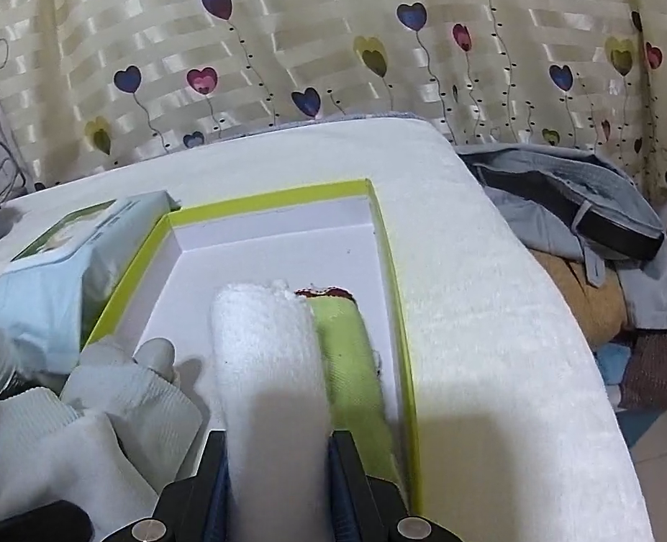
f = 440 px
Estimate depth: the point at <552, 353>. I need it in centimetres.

19.1

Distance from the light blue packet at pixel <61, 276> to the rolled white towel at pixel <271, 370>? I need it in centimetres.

16.5

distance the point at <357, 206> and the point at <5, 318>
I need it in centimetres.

23.5

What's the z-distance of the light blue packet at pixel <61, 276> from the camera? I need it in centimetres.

21.0

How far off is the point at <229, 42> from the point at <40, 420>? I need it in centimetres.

70.1

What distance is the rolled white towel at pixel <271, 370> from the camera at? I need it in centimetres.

11.4

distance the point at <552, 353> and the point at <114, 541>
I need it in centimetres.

19.5

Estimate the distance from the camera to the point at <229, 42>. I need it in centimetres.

66.1

